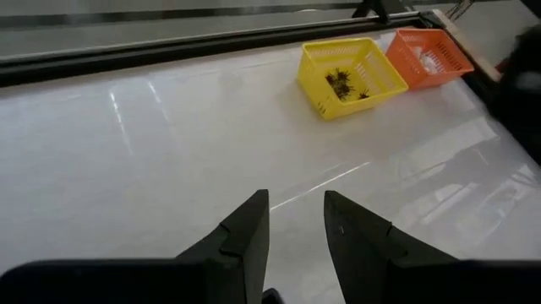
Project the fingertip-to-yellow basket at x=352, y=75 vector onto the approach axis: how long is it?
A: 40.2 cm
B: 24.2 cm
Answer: A
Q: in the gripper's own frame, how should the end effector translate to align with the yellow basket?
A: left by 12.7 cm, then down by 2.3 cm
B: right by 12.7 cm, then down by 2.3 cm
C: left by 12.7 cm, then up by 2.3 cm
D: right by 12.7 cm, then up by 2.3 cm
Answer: D
